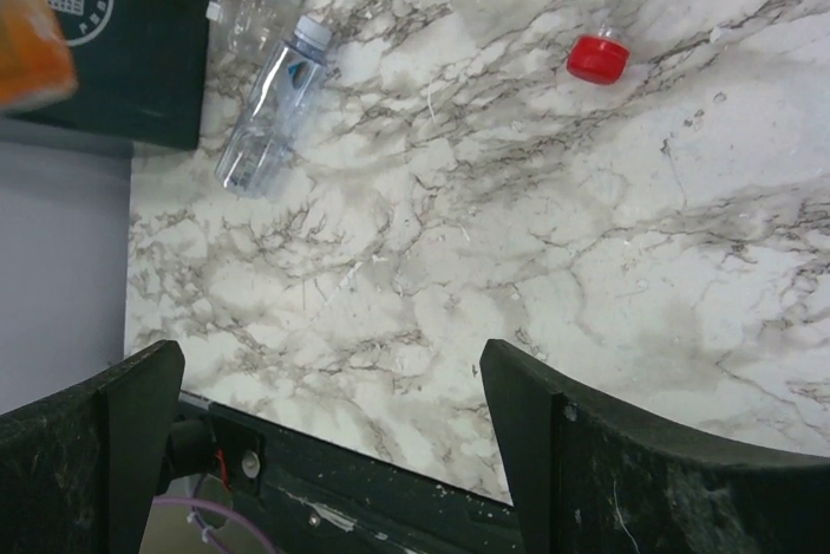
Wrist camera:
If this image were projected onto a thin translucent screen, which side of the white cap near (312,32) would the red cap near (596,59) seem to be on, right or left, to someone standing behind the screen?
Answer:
Left.
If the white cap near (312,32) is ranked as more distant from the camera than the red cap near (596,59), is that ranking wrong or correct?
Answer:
Correct.
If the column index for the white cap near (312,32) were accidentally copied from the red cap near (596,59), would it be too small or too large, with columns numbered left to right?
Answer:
Too large.
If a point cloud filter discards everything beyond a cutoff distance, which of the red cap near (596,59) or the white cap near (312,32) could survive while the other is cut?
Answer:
The red cap.
